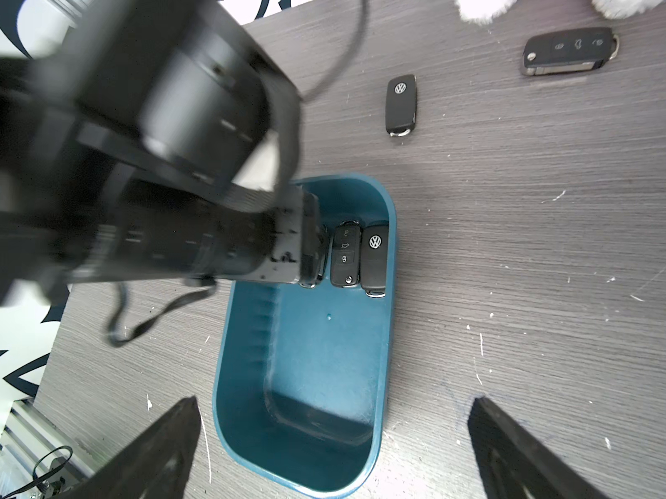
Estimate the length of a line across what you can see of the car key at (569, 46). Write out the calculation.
Physical size ≈ 3.7 cm
Endpoints: (568, 29), (572, 71)
Size in the image = √((572 − 568)² + (71 − 29)²) = 42 px
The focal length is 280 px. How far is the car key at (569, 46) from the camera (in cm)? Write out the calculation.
Depth = focal length × physical size ÷ size in the image = 280 × 3.7 ÷ 42 = 24.7 cm
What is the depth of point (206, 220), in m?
0.146
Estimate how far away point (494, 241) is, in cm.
25.6
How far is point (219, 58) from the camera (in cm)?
9.4
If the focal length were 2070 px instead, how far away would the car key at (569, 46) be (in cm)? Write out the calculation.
Depth = focal length × physical size ÷ size in the image = 2070 × 3.7 ÷ 42 = 182.4 cm
